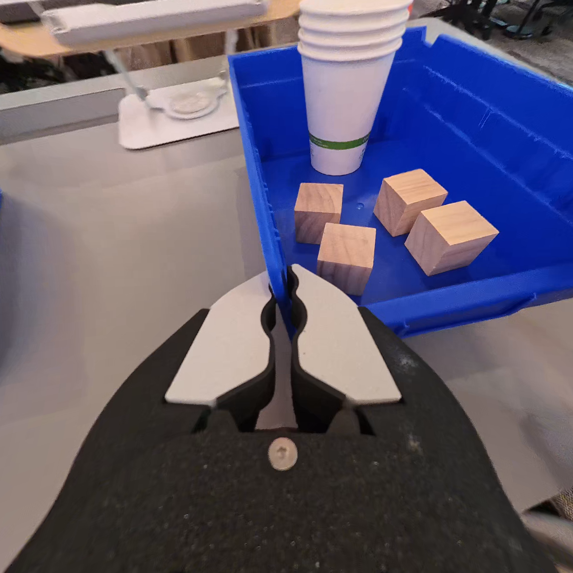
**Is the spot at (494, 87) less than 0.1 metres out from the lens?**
No.

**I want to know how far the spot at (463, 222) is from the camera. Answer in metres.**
0.178 metres.

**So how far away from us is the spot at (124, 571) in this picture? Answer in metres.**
0.036 metres.

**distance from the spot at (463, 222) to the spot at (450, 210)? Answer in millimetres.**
14 millimetres.

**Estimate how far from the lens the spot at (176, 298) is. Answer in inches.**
9.0 inches.

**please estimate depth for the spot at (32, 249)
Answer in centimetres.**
26.4 centimetres.

